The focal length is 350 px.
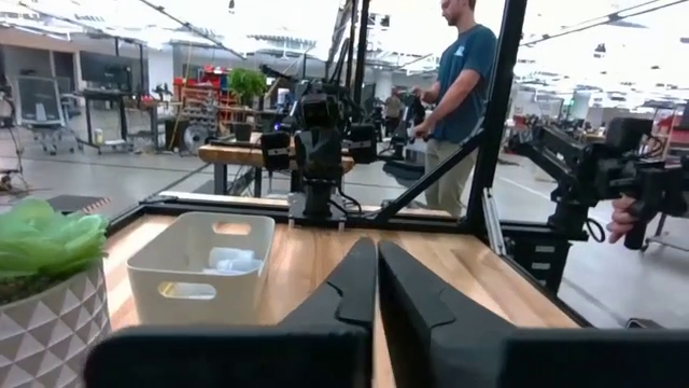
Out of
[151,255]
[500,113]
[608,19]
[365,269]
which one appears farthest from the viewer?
[608,19]

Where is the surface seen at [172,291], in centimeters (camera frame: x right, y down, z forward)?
(-18.9, 10.2, 37.5)

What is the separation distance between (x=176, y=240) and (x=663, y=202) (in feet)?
2.416

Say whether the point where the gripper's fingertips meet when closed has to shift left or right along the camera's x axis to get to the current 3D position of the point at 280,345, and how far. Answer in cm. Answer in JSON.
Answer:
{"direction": "left", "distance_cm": 1.7}

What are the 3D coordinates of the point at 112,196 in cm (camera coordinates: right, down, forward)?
(-218.5, -0.6, 321.7)

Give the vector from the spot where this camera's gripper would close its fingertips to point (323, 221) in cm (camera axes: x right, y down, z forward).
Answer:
(-6.2, 3.4, 65.8)

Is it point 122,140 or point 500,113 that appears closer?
point 500,113

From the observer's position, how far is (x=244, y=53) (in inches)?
168.89

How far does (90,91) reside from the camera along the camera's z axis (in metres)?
4.449

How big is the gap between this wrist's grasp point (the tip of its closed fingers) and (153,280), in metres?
0.338

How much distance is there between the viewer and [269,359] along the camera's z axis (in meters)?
0.035

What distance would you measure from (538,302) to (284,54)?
4.305 meters

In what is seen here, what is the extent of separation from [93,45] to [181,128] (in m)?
1.473

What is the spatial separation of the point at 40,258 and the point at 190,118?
4.914 metres

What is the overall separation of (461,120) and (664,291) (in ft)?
6.274

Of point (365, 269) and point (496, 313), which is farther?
point (496, 313)

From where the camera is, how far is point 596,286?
2.307m

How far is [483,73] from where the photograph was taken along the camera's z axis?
1.691 m

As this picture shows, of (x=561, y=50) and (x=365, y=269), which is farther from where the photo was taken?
(x=561, y=50)

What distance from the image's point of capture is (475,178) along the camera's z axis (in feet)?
2.590

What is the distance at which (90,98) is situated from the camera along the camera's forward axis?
177.99 inches

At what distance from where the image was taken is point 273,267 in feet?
1.866

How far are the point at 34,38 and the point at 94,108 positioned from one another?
95.5 centimetres

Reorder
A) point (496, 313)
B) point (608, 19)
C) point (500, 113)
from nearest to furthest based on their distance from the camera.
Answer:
point (496, 313)
point (500, 113)
point (608, 19)

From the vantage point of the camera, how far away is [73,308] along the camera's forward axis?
247 millimetres

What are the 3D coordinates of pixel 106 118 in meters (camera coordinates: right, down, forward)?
(-3.343, -1.099, 4.785)

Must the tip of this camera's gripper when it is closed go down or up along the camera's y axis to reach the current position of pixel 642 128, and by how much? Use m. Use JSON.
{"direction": "up", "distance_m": 0.125}
